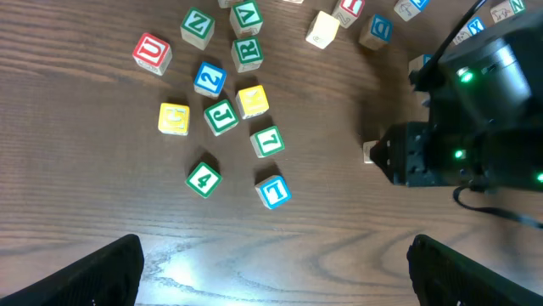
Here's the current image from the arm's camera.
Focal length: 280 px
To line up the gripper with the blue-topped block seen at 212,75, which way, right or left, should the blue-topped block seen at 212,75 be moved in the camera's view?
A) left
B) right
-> B) right
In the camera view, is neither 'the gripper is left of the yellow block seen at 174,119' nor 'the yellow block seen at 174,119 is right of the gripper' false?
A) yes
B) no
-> B) no
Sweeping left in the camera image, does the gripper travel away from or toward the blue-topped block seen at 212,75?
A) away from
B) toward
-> B) toward
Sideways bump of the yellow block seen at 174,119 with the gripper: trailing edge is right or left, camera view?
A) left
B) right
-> B) right
